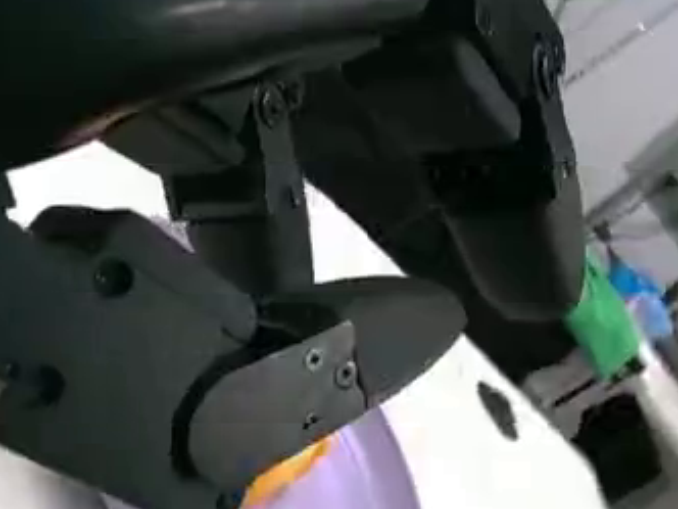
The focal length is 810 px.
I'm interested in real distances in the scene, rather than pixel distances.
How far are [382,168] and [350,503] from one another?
56.5 cm

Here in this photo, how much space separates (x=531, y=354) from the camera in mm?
1034

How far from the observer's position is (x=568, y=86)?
2.241m

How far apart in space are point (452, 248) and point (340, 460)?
578 mm

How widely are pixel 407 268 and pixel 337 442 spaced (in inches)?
22.29

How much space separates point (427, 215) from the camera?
3.086 ft

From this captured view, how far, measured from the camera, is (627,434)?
5.317 feet

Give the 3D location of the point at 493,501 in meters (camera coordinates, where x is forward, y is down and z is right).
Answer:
(0.566, 0.176, 0.110)

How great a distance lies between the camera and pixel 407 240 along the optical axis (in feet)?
3.130

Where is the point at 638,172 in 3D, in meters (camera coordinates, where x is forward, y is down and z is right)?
(1.597, -0.169, 0.616)

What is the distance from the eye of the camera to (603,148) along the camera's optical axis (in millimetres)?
2308

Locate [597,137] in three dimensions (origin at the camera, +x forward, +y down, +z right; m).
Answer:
(2.297, -0.345, 0.761)

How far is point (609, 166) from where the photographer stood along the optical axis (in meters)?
2.332

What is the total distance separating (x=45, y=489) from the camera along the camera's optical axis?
26.3 centimetres

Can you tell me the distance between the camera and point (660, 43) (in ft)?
7.080
